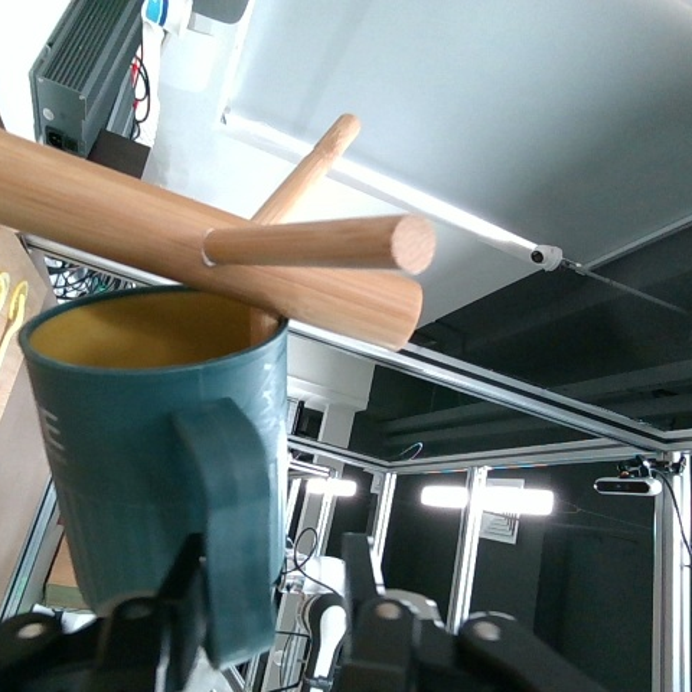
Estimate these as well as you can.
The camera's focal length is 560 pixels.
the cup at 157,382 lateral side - Left
